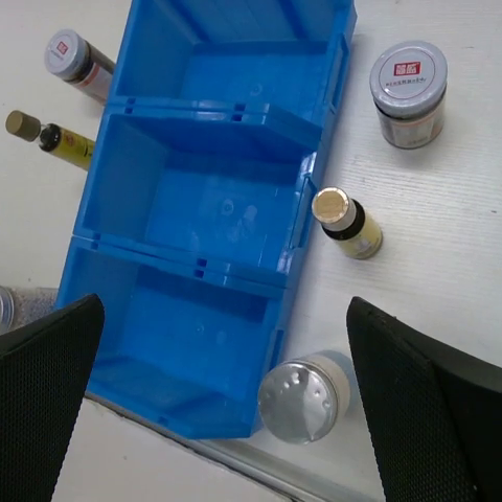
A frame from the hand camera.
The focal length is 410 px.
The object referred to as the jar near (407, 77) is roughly 10.1 cm long.
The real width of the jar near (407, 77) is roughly 5.8 cm.
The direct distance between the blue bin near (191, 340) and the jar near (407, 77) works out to 36.1 cm.
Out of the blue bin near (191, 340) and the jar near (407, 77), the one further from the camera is the blue bin.
